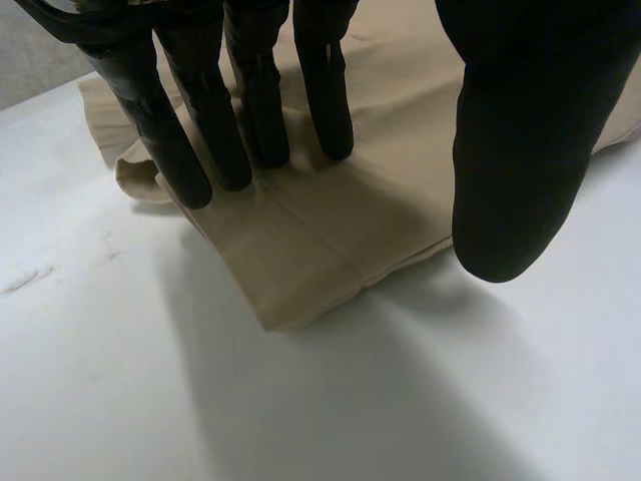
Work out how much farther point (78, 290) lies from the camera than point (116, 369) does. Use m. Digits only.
0.039

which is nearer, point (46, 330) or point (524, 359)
point (524, 359)

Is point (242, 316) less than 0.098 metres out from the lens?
No

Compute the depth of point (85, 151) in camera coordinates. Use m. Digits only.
0.328

